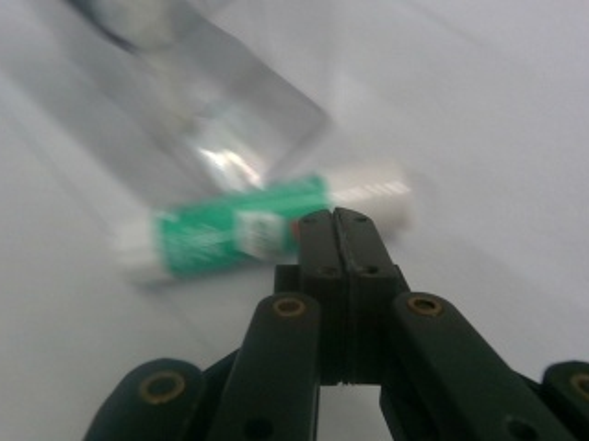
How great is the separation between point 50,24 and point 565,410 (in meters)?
0.245

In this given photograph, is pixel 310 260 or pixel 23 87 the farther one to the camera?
pixel 23 87

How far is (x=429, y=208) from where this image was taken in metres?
0.150

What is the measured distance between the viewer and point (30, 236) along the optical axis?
15.7 centimetres

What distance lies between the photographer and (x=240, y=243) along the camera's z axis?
13.6 cm

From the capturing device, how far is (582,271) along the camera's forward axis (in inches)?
5.44

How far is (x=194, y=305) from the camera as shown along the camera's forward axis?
14.3 centimetres

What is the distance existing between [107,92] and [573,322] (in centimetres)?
20.5

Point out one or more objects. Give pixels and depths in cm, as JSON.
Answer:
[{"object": "tube", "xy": [256, 228], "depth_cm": 13.4}]

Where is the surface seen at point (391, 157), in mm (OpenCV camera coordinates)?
(38, -25, 158)

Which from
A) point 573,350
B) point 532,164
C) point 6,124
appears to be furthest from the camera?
point 6,124

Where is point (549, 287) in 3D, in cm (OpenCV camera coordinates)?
(8.8, 2.3, 13.7)

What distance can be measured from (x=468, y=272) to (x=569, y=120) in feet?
0.257

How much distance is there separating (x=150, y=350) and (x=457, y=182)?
128 millimetres

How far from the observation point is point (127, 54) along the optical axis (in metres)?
0.185

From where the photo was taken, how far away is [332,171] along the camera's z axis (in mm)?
157

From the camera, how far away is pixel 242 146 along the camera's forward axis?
0.164 meters
